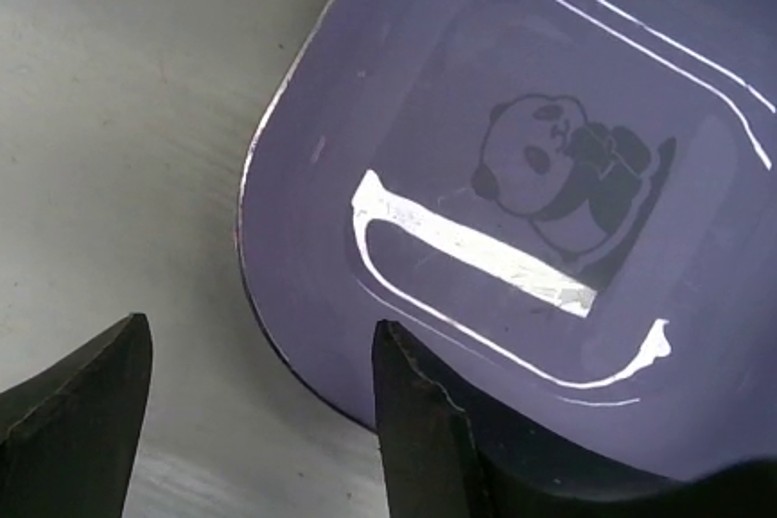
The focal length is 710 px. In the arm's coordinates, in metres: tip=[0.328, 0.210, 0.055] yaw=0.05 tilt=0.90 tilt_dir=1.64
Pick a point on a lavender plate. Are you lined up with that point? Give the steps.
Lavender plate: at (576, 88)
Where the gripper would land if it went straight down: (268, 325)
Error right in the picture ≈ 0.081 m
Error up in the picture ≈ 0.063 m
Picture right, in the arm's axes = (cos(yaw), sin(yaw)) = (cos(0.05), sin(0.05)) = (0.999, 0.050)
Picture up, in the arm's axes = (-sin(yaw), cos(yaw)) = (-0.050, 0.999)
Move = error right · picture right + error up · picture up = 0.081 · (0.999, 0.050) + 0.063 · (-0.050, 0.999) = (0.078, 0.067) m
Goal = tip + move = (0.328, 0.210) + (0.078, 0.067) = (0.406, 0.277) m
Length of the move = √(0.078² + 0.067²) = 0.103 m
Lined up (within 0.02 m)? 0.103 ≥ 0.02, so no
